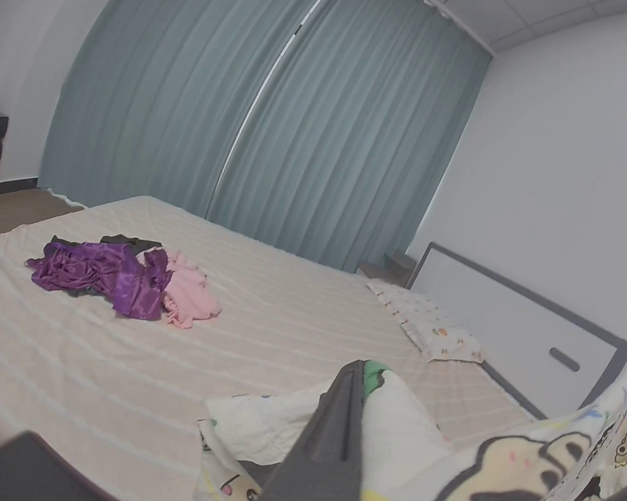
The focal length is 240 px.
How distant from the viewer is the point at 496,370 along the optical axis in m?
0.861

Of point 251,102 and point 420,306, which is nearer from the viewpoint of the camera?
point 420,306

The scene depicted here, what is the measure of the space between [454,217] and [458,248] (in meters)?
0.277

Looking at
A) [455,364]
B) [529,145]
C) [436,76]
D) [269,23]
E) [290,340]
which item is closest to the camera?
[290,340]

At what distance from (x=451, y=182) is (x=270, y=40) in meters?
1.792

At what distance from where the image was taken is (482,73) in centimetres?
160.2

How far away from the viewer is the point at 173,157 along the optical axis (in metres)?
1.612

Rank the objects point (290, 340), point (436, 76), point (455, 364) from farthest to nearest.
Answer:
point (436, 76)
point (455, 364)
point (290, 340)

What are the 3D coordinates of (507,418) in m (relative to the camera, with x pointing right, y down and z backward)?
(0.654, 0.623, -0.581)

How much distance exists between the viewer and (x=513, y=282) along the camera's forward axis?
0.936 m

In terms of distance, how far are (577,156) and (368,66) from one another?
61.81 inches

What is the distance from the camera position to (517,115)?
1169 mm

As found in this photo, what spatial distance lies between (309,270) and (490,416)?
1144mm

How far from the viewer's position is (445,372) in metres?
0.818

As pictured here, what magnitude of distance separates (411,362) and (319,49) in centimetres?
205.7

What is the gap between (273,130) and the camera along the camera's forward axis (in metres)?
1.642

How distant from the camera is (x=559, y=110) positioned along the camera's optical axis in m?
0.836

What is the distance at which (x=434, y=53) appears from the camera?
1533 mm

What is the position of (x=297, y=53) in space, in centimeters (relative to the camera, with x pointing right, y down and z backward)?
(-18.1, -142.4, -147.4)

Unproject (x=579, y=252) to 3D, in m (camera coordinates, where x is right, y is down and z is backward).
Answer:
(1.118, 0.023, -0.644)

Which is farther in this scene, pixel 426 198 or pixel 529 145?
pixel 426 198

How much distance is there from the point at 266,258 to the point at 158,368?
90.5 cm
